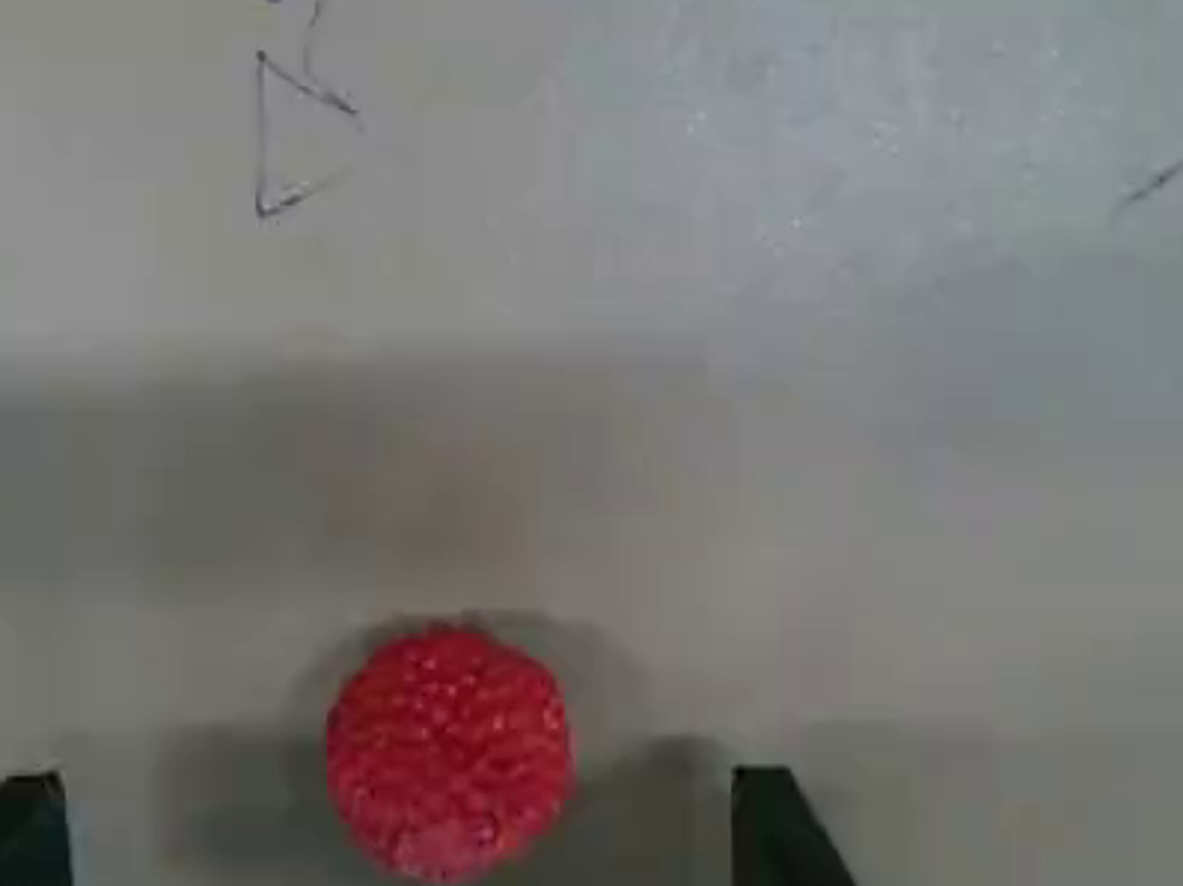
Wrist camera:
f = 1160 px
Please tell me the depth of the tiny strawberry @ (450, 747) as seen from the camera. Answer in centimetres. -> 14.2 centimetres
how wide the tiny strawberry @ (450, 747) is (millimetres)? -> 32 millimetres
